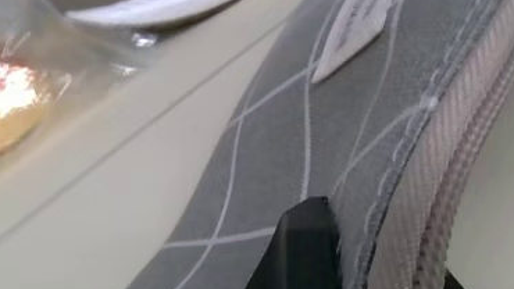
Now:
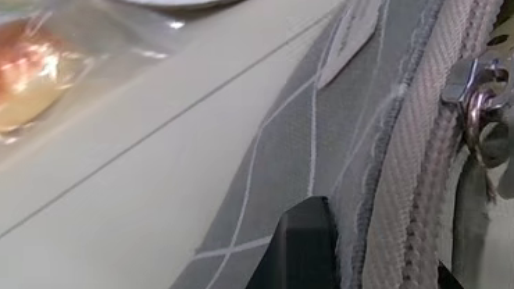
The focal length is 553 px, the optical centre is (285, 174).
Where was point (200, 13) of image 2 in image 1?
[169, 31]
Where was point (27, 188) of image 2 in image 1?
[15, 199]
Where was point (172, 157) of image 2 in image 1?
[161, 147]
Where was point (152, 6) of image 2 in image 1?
[123, 26]
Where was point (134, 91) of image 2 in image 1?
[113, 103]
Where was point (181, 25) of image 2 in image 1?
[152, 42]
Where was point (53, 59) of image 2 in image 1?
[32, 80]
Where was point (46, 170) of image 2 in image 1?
[33, 181]
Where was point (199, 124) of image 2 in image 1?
[183, 117]
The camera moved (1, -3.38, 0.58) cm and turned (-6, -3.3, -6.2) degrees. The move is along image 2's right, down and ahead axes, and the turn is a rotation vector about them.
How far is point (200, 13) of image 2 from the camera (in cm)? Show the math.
In image 1: (169, 31)
Lens distortion: small
Without the rotation = (169, 31) rotated by (6, 3.3, 6.2) degrees = (218, -41)
Shift in y = -41 − 13 = -54 px
Pixels from centre = -41 − 174 = -215 px
Depth = (focal length × move down − pixels from centre × move ahead) ÷ shift = (553 × (-3.38) − (-215) × 0.58) ÷ (-54) = (-1869.14 − (-124.7)) ÷ (-54) = -1744.44 ÷ (-54) = 32.3 cm
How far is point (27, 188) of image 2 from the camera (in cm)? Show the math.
In image 1: (15, 199)
Lens distortion: small
Without the rotation = (15, 199) rotated by (6, 3.3, 6.2) degrees = (55, 114)
Shift in y = 114 − 188 = -74 px
Pixels from centre = 114 − 174 = -60 px
Depth = (focal length × move down − pixels from centre × move ahead) ÷ shift = (553 × (-3.38) − (-60) × 0.58) ÷ (-74) = (-1869.14 − (-34.8)) ÷ (-74) = -1834.34 ÷ (-74) = 24.8 cm
